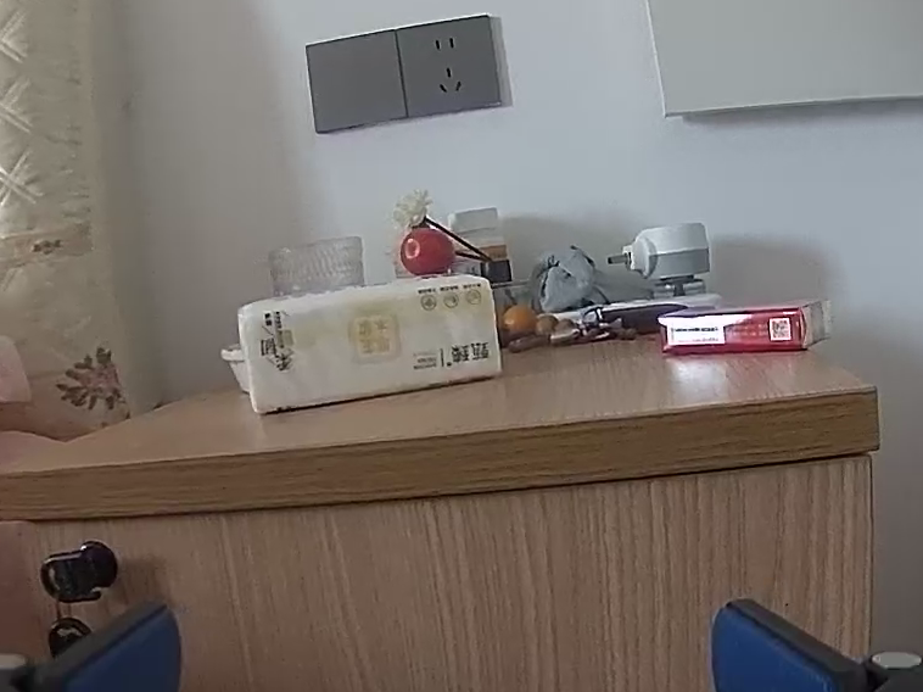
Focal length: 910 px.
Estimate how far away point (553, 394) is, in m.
0.406
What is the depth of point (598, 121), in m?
0.766
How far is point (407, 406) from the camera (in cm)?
42.9
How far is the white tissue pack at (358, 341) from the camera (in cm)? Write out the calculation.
True span ≈ 13.3 cm
Endpoints: (244, 358), (496, 322)
Span in the image = √((496 − 244)² + (358 − 322)²) = 255 px
Distance from the camera = focal length × true span / span in the image = 910 × 13.3 / 255 = 47.5 cm
